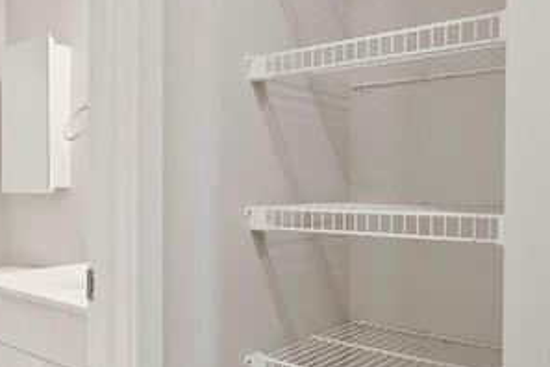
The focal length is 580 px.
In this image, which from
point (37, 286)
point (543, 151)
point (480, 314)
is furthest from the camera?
point (37, 286)

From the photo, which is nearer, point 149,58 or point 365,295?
point 149,58

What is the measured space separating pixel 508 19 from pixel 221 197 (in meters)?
0.69

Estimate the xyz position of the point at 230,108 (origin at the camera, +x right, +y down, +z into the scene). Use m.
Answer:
(-0.10, -0.17, 1.32)

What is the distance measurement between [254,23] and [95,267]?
668mm

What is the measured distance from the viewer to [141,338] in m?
1.17

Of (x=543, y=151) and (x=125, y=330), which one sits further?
(x=125, y=330)

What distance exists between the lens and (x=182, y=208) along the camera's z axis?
1252mm

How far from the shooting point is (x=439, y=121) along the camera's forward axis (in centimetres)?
147

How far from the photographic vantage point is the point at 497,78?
1.37 meters

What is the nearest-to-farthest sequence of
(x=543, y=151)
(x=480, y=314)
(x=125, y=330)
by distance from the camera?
1. (x=543, y=151)
2. (x=125, y=330)
3. (x=480, y=314)

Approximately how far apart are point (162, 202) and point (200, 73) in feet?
0.98

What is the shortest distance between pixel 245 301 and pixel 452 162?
2.05ft

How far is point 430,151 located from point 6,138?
2.03 meters

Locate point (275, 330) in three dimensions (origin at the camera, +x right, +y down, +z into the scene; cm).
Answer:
(0, 37, 142)

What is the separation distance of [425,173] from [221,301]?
63 centimetres

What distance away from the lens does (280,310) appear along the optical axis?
1.44 m

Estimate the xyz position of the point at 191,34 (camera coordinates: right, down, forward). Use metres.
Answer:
(-0.18, -0.32, 1.27)

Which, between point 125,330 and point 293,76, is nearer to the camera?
point 125,330

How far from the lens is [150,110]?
119cm

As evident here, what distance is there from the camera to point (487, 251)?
138cm

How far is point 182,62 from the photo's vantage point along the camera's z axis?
49.7 inches

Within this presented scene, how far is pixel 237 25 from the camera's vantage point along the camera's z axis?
1341 mm
